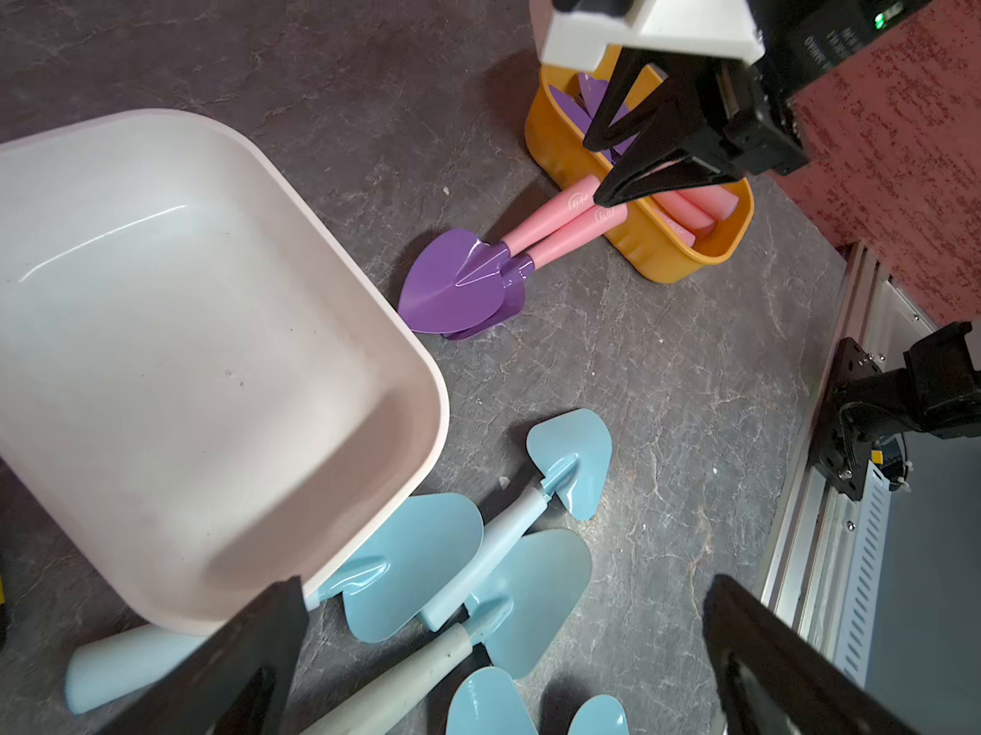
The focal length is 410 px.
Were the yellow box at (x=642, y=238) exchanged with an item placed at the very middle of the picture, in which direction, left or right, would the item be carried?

right

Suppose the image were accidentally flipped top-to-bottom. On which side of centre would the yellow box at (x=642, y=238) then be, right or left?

right

